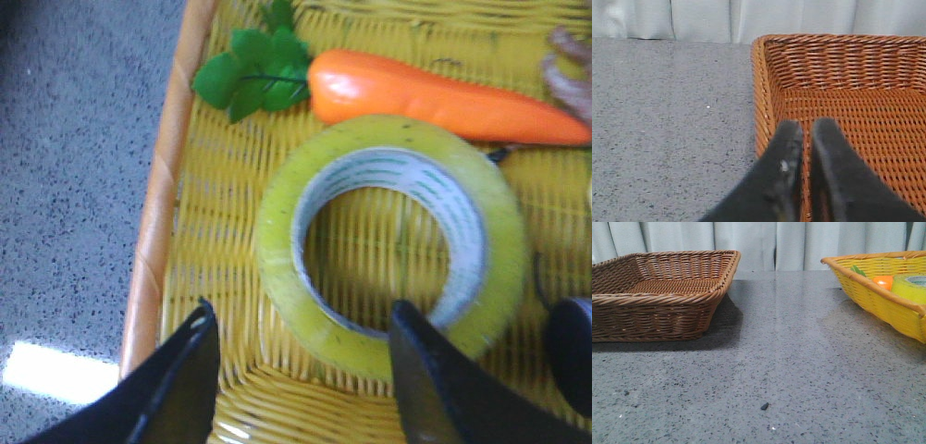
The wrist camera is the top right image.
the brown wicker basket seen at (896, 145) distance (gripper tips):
31.3cm.
